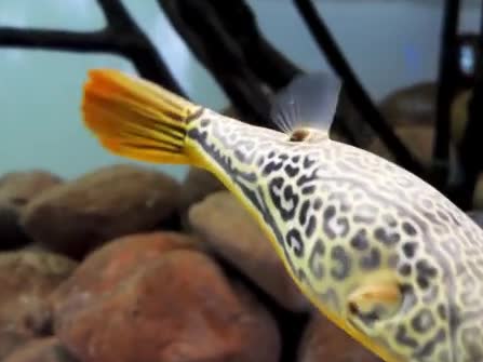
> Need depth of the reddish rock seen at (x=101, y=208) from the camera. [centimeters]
roughly 72.6 cm
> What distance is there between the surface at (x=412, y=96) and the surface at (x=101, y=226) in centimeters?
roughly 32.9 cm
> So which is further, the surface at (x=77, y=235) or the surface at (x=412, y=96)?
the surface at (x=412, y=96)
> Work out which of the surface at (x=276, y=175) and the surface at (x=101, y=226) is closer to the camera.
the surface at (x=276, y=175)
